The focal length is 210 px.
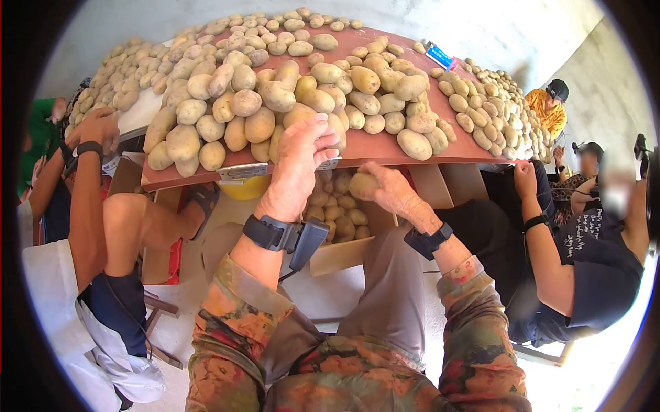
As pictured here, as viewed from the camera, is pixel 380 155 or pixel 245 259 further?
pixel 380 155

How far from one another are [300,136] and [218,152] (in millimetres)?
189

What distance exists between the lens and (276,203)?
0.746 ft

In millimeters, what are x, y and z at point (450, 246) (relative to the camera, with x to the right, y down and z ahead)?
(175, 72, 303)

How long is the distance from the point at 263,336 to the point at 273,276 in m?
0.096

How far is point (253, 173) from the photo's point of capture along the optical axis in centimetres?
39.6

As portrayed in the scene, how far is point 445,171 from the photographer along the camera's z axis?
90.2 cm

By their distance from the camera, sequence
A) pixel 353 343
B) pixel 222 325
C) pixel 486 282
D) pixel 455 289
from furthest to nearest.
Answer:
1. pixel 353 343
2. pixel 455 289
3. pixel 486 282
4. pixel 222 325

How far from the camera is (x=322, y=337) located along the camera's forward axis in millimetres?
376

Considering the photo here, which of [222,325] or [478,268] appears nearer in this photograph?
[222,325]

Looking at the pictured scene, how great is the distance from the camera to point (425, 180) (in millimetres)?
797

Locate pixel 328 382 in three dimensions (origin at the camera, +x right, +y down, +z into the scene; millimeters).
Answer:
(-16, 241, 202)

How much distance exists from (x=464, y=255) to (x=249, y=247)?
31.3cm

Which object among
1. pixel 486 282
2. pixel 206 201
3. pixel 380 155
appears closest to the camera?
pixel 486 282

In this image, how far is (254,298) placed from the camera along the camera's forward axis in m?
0.213

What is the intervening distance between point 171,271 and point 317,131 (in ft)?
2.364

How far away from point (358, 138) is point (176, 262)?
0.756 metres

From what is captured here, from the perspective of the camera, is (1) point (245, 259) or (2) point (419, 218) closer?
(1) point (245, 259)

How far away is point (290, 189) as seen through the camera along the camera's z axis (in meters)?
0.235

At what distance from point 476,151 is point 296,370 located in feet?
2.622

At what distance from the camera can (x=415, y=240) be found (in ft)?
1.188

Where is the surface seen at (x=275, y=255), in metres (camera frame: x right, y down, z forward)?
(-0.077, 0.065, 0.236)

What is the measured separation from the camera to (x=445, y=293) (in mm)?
311
